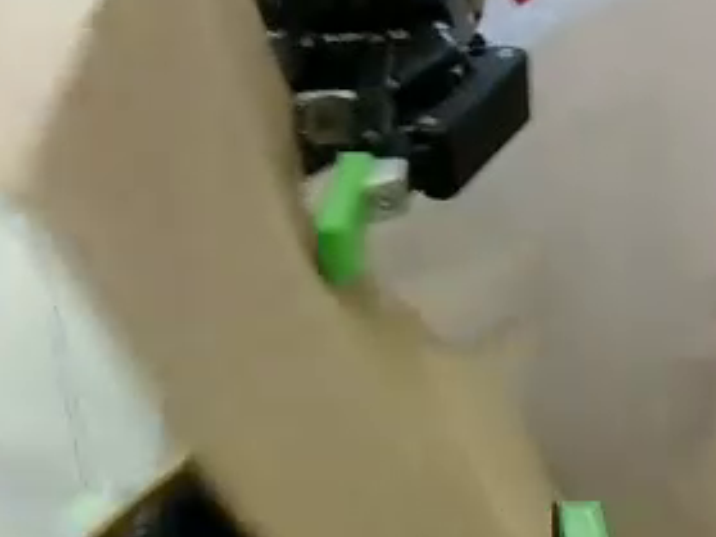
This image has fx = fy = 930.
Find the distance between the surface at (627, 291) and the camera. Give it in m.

The depth is 0.44 meters.

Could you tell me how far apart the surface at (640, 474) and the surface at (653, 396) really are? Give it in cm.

About 4 centimeters apart.

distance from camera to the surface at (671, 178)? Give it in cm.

49 centimeters.

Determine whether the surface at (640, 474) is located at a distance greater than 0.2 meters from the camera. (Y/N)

Y

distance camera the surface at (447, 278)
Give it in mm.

Roughly 549 millimeters.

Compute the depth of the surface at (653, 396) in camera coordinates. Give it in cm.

It's about 37 centimeters away.

